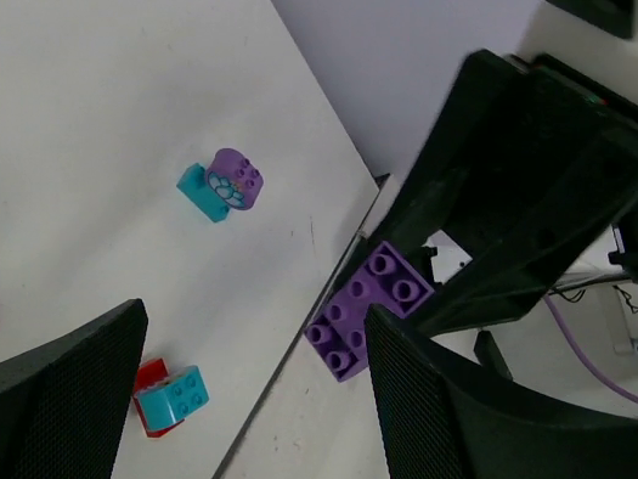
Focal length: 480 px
(1) Which direction word would guide someone correctly about where the red lego near x=153, y=371 is relative to the purple lego near x=388, y=281, left or right?
Solution: Left
(2) Panning a tight window horizontally from the red lego near x=153, y=371 toward the purple lego near x=388, y=281: is that a pan to the left or right?
Solution: Right
(3) Sweeping upward from the bottom border of the picture, would the red lego near x=153, y=371 be reached before the purple lego near x=388, y=281?
Solution: Yes
(4) If the photo is rotated 90 degrees clockwise, which ends up farther left: the purple lego near x=388, y=281 or the red lego near x=153, y=371?
Solution: The red lego
